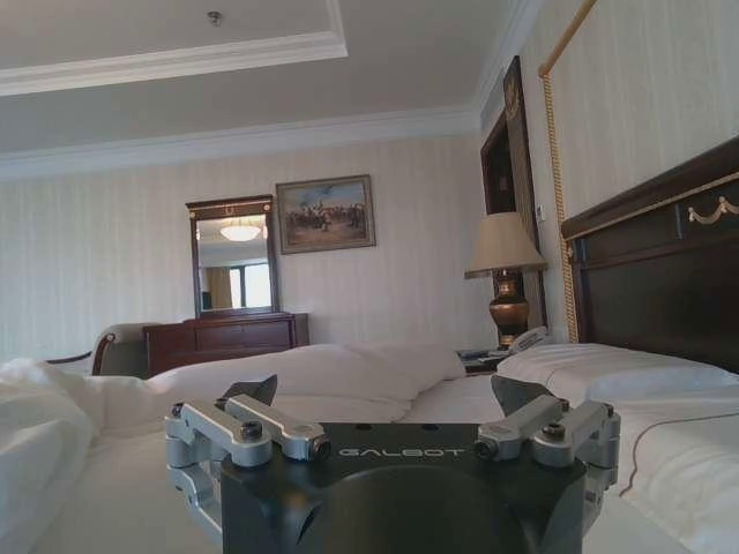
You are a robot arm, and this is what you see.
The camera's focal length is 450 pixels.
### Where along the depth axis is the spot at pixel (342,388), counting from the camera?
approximately 1.01 m

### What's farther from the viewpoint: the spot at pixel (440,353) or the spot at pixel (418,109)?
the spot at pixel (418,109)

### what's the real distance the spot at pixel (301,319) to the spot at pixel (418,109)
approximately 1.95 m

